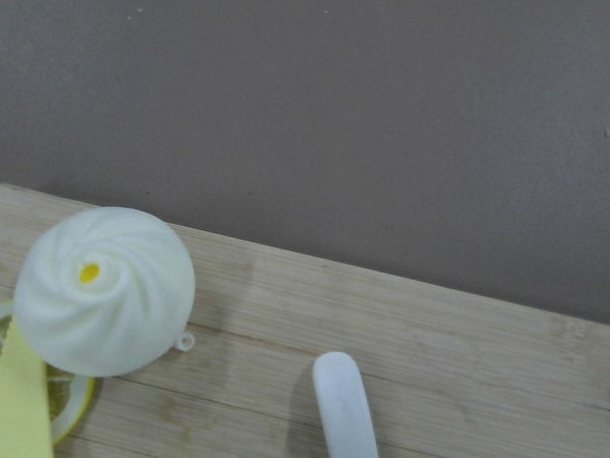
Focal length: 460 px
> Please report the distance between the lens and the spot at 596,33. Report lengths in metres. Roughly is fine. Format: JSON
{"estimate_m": 0.26}
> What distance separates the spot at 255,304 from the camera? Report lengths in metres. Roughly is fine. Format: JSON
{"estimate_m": 0.18}
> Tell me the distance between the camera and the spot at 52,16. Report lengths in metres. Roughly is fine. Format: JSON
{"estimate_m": 0.24}
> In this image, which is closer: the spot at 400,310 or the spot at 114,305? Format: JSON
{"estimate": "spot at 114,305"}
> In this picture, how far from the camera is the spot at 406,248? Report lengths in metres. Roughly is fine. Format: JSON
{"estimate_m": 0.21}
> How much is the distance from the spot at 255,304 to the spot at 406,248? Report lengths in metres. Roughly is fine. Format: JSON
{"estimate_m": 0.07}
